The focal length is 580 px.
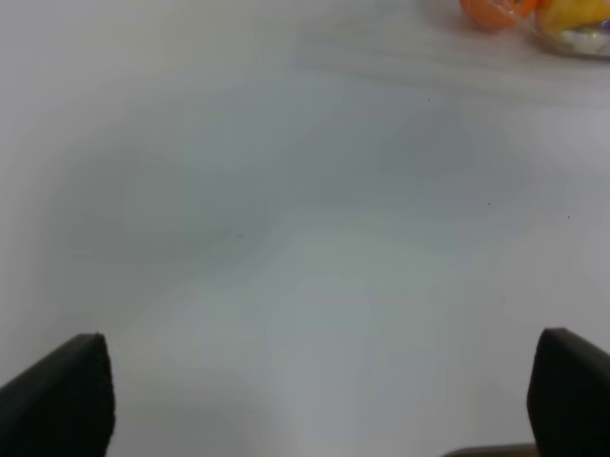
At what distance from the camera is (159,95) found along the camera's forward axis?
1.461 ft

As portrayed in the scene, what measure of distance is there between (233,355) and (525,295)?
0.627 ft

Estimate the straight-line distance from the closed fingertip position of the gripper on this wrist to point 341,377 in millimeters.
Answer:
229

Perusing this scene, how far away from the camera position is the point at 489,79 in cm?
47.7

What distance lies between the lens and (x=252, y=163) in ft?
1.366

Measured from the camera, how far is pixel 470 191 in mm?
415

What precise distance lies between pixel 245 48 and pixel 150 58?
77 millimetres

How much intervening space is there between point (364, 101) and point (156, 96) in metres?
0.161

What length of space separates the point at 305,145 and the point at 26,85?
214 mm

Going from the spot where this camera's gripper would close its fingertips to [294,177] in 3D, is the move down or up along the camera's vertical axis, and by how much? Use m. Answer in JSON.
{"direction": "up", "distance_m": 0.069}

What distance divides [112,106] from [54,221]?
10.5 centimetres

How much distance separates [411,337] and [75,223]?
229mm

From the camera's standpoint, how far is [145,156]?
0.412m

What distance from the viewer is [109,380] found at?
117 millimetres

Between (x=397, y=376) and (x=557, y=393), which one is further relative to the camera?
(x=397, y=376)

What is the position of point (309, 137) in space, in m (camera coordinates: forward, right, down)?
(0.433, -0.001, -0.071)

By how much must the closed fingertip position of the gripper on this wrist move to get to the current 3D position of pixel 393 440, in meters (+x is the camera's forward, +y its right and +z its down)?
(0.204, 0.043, 0.087)

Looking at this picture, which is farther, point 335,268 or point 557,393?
point 335,268

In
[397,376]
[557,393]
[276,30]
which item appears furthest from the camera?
[276,30]

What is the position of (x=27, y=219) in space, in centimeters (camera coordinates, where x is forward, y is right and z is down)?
(37.9, -18.4, -0.8)

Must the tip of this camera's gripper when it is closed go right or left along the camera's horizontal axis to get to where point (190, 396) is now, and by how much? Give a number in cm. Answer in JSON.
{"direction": "left", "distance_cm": 7.3}

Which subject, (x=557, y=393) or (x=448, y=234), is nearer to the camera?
(x=557, y=393)

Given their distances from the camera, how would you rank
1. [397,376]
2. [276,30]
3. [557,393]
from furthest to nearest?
[276,30] → [397,376] → [557,393]

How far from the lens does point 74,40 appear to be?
467 mm

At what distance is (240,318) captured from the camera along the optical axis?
1.167ft

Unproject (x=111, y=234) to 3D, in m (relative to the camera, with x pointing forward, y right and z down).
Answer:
(0.378, -0.129, 0.002)

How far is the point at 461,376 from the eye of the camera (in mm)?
350
